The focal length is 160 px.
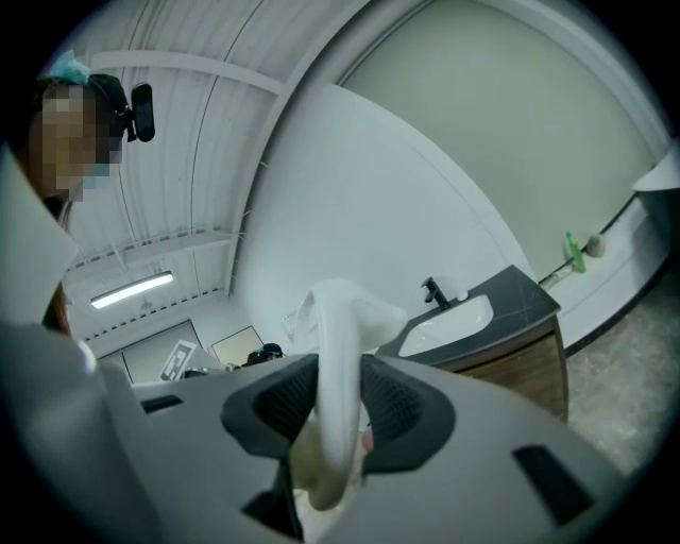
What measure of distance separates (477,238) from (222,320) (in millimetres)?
3931

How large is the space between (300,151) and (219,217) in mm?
1416

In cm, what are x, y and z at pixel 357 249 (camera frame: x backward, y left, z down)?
(-104.6, -11.4, -14.8)

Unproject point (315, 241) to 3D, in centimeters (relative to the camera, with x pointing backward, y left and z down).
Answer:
(-126.5, 20.2, -24.0)

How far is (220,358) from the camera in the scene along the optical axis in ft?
7.585

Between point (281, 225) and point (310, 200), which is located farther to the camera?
point (281, 225)

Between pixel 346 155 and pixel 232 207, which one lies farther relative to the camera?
pixel 232 207

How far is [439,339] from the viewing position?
55.9cm

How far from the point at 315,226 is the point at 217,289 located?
320.1 cm

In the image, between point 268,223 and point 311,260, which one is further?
point 268,223

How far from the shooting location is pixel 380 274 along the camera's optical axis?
989 millimetres

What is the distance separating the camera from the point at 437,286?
0.764 meters

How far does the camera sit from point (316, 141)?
3.323 feet

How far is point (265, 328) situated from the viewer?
2492 millimetres

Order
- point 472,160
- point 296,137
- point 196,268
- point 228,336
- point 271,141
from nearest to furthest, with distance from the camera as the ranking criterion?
1. point 472,160
2. point 296,137
3. point 271,141
4. point 196,268
5. point 228,336

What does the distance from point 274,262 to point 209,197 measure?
109.9cm

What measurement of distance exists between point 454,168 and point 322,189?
0.845 meters

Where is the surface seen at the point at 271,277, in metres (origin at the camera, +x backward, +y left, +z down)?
(-1.857, 0.834, 0.076)

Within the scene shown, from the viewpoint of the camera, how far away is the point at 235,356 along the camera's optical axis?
245.6 cm

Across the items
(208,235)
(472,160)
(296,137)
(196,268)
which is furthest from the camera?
(196,268)

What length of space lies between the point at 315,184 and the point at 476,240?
1.106m

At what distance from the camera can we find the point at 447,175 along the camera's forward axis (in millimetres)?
627

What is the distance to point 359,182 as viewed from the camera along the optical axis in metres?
0.912
